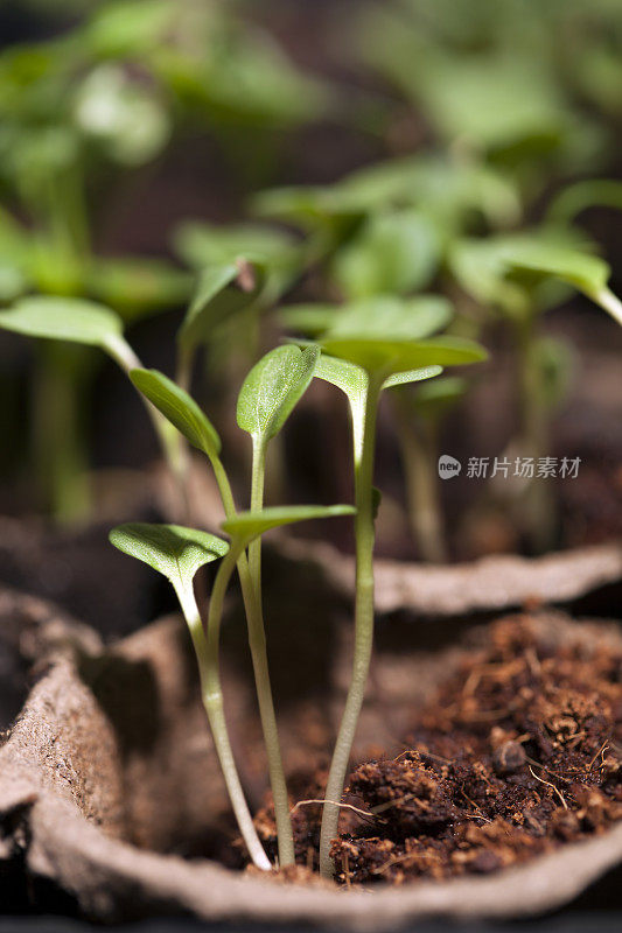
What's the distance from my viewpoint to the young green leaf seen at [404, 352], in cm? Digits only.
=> 10.4
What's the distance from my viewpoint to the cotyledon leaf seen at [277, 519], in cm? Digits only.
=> 10.2
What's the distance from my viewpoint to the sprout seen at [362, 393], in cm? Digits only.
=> 11.7
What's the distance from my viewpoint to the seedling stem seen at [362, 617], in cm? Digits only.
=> 11.4
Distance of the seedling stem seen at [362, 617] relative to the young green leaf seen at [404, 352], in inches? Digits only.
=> 1.0
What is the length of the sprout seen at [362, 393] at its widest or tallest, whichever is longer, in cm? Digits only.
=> 5.2
